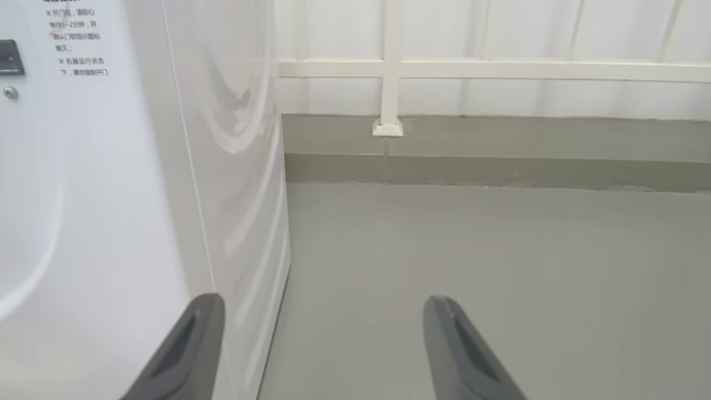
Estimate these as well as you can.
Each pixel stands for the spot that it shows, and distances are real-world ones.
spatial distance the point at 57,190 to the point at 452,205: 88 cm
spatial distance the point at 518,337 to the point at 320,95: 82 cm
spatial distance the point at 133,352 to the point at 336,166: 83 cm
